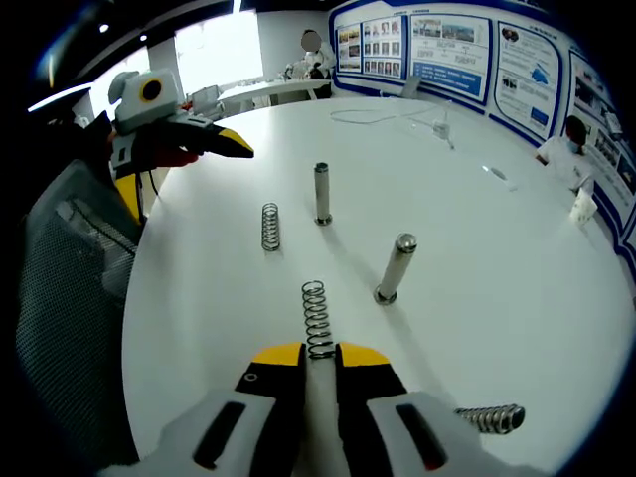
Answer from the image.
The actual distance between the spring at x=316, y=309 and the standing pin at x=394, y=268 is close to 6 cm.
The tabletop at x=477, y=248 appears at a camera distance of 17 cm.
Between the standing pin at x=394, y=268 and the spring at x=316, y=309, the nearer to the camera turns out to be the standing pin.
In this image, the depth of the point at x=430, y=82 is roughly 168 cm.
The z-distance from the camera to the point at x=269, y=320 is 14 cm.
Measured from the camera, the point at x=332, y=279 is 16 cm away.
Of the point at x=285, y=219 and the point at x=387, y=335, the more distant from the viewpoint is the point at x=285, y=219.
Between the point at x=311, y=236 and the point at x=188, y=316, the object deeper in the scene is the point at x=311, y=236.
